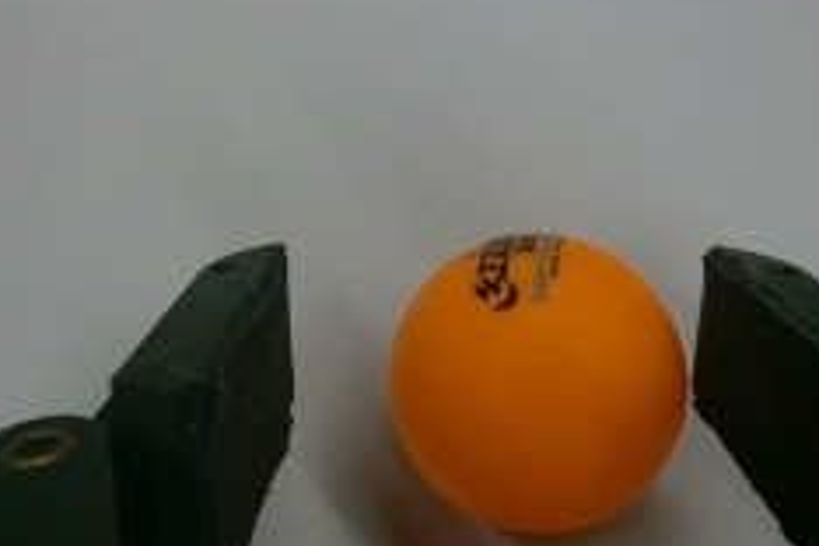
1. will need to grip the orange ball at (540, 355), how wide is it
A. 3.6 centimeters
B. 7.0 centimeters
A.
